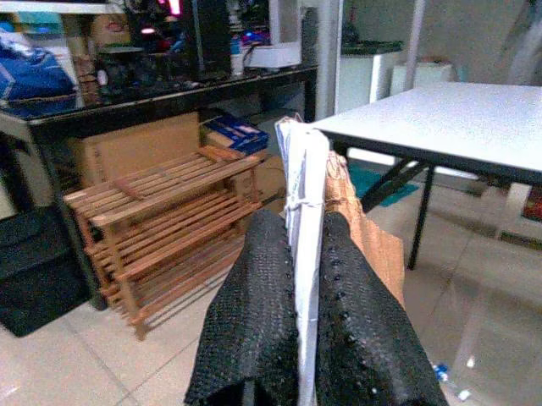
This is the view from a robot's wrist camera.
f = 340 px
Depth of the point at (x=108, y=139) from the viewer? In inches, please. ~43.1 in
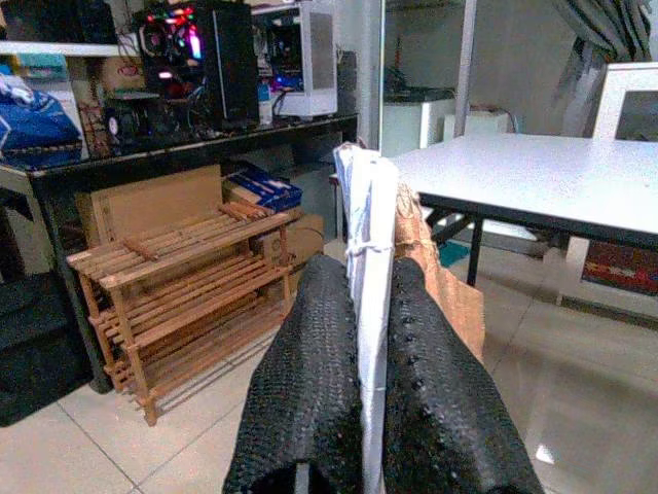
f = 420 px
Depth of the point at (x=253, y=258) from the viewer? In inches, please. ~57.7 in
